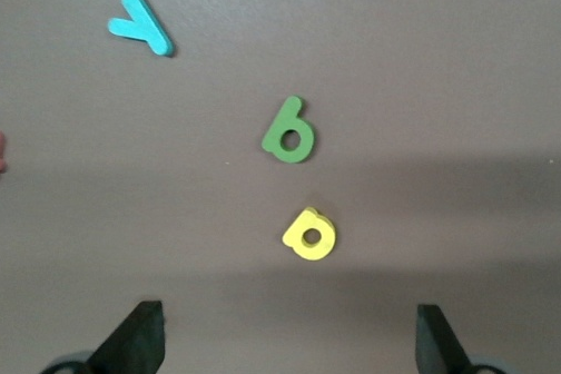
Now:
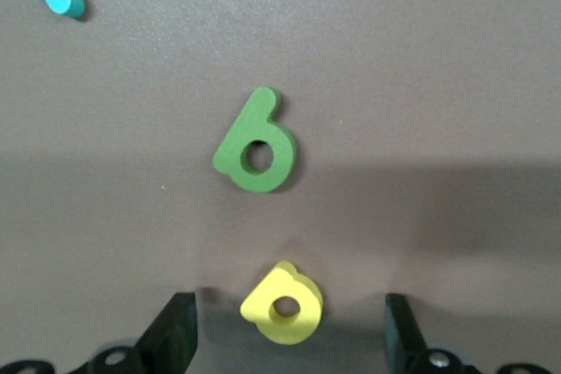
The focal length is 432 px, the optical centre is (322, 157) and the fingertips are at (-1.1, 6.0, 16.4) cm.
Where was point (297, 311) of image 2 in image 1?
[319, 237]
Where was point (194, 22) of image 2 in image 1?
[245, 55]
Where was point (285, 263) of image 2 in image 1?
[310, 208]
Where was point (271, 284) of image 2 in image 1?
[301, 222]
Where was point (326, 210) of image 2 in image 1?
[335, 173]
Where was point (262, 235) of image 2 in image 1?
[294, 190]
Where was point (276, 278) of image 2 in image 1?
[305, 218]
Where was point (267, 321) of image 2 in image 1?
[300, 245]
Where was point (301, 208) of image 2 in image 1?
[319, 172]
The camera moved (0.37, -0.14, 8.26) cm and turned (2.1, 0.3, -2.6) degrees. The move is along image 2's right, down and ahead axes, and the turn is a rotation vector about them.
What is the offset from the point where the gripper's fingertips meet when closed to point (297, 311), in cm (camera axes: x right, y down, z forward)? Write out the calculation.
Same point in image 1: (319, 237)
Lens distortion: small
With the camera's turn undone = (319, 237) rotated by (-2.1, -0.3, 2.6) degrees = (313, 253)
Parallax in y = 253 - 311 = -58 px
Pixels from centre = 253 - 157 = 96 px
Depth = (focal length · move down - pixels from centre · move ahead) / parallax = (432 · (-0.14) - 96 · 8.26) / (-58) = (-60.48 - 792.96) / (-58) = -853.44 / (-58) = 14.7 cm
Right of the camera = (x - centre x) · depth / focal length = (297 - 322) · 14.7 / 432 = -0.9 cm
Down from the camera = (y - centre y) · depth / focal length = (311 - 157) · 14.7 / 432 = 5.2 cm
Offset = (right, down, depth) - fingertips = (-0.9, 5.2, 14.7) - (-1.1, 6.0, 16.4) = (0.2, -0.8, -1.7) cm
If I closed now, would that point be between the fingertips? yes
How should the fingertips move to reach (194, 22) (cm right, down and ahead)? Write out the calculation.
Same point in image 1: (245, 55)
Lens distortion: small
With the camera's turn undone = (245, 55) rotated by (-2.1, -0.3, 2.6) degrees = (248, 68)
Parallax in x = 248 - 194 = 54 px
Pixels from centre = 248 - 322 = -74 px
Depth = (focal length · move right - pixels from centre · move ahead) / parallax = (432 · 0.37 - (-74) · 8.26) / 54 = (159.84 - (-611.24)) / 54 = 771.08 / 54 = 14.3 cm
Right of the camera = (x - centre x) · depth / focal length = (194 - 322) · 14.3 / 432 = -4.2 cm
Down from the camera = (y - centre y) · depth / focal length = (22 - 157) · 14.3 / 432 = -4.5 cm
Offset = (right, down, depth) - fingertips = (-4.2, -4.5, 14.3) - (-1.1, 6.0, 16.4) = (-3.1, -10.5, -2.1) cm
If I closed now, would that point be between the fingertips? no
